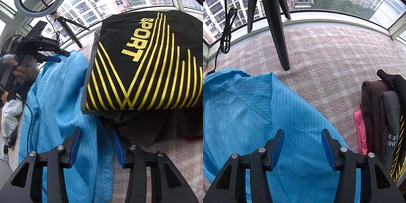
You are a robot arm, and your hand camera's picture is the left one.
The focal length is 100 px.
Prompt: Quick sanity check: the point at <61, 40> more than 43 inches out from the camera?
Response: No.

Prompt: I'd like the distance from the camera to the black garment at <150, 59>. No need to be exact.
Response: Its depth is about 3 inches.

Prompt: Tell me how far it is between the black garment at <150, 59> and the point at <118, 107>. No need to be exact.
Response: Roughly 2 inches in a straight line.

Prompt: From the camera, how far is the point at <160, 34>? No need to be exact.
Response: Estimated at 3 inches.

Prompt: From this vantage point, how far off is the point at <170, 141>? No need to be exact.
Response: Estimated at 4 inches.

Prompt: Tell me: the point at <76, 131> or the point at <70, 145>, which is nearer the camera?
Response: The point at <70, 145> is closer to the camera.

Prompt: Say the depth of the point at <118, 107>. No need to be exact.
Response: Roughly 3 inches from the viewpoint.

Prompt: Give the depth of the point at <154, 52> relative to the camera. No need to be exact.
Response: The depth is 3 inches.

